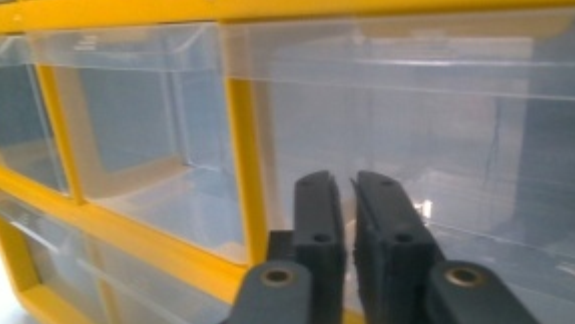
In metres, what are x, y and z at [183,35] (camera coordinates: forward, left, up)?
(0.125, 0.029, 0.036)

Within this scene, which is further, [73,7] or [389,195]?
[73,7]

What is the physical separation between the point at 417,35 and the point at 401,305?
5.2 cm

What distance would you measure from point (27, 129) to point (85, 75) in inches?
3.00

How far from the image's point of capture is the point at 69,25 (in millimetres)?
165

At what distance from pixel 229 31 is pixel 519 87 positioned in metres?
0.070

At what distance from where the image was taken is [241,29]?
11.1 cm

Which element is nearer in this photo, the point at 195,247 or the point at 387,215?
the point at 387,215

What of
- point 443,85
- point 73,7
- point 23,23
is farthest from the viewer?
point 23,23

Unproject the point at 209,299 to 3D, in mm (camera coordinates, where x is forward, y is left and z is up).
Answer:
(158, 28, -50)

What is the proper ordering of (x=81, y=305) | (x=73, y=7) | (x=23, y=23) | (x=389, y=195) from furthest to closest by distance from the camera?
(x=81, y=305) → (x=23, y=23) → (x=73, y=7) → (x=389, y=195)

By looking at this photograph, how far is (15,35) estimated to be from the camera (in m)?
0.198

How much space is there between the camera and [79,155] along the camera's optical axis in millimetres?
208

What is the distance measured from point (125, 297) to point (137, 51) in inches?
5.40

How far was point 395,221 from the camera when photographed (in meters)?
0.087

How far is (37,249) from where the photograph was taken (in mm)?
315

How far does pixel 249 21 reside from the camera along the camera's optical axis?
0.361 ft

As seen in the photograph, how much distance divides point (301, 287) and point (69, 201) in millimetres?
191

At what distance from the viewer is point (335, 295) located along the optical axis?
82 mm

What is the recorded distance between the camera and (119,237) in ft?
0.635

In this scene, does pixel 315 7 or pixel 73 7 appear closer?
pixel 315 7

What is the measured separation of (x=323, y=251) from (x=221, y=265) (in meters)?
0.082

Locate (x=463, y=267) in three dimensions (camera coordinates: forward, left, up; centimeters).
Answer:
(7.2, -3.0, -1.8)
